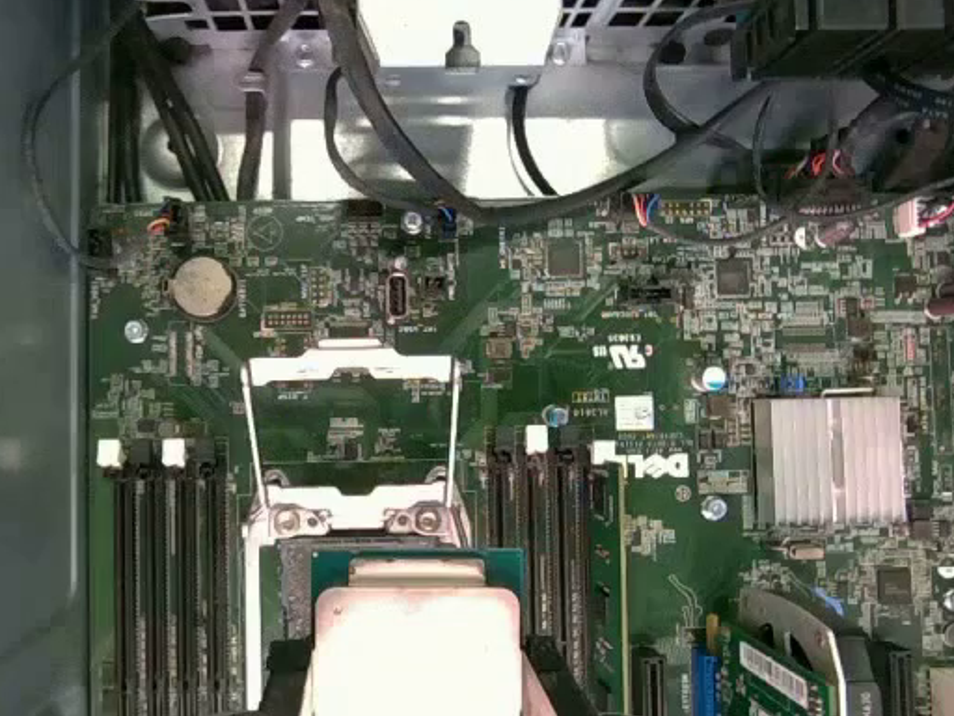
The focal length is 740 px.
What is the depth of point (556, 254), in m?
0.254
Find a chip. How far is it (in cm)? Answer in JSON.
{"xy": [733, 269], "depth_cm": 25.4}
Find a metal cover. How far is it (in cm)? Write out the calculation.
Position in the image: (828, 452)
Edges: (757, 463), (903, 460)
Apparent size = sqrt((903 - 757)^2 + (463 - 460)^2) = 146 px
True size ≈ 4.8 cm
Depth = focal length * true size / apparent size = 740 * 4.8 / 146 = 24.3 cm
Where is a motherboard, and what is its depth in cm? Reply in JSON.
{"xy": [703, 433], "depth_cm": 25.1}
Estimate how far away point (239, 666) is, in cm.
24.5
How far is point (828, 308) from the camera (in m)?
0.254
